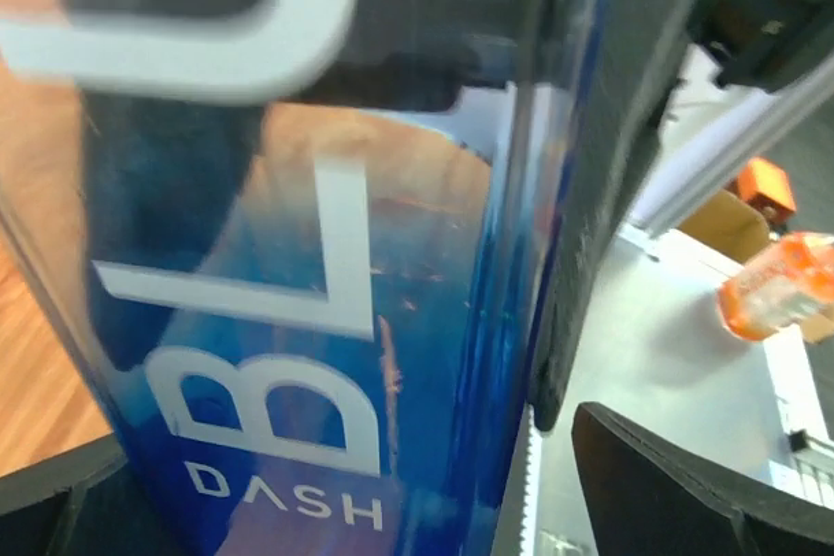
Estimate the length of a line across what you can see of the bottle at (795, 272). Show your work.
Physical span ≈ 11.1 cm
Opposite edges: (773, 242), (822, 310)
Span in the image = √((822 - 773)² + (310 - 242)²) = 84 px
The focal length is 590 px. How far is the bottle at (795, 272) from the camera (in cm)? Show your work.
Depth = focal length · physical span / span in the image = 590 · 11.1 / 84 = 78.0 cm
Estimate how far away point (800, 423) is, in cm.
81.9
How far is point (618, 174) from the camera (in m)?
0.084
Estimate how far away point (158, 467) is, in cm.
9.2
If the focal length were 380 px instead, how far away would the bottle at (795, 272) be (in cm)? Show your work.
Depth = focal length · physical span / span in the image = 380 · 11.1 / 84 = 50.2 cm
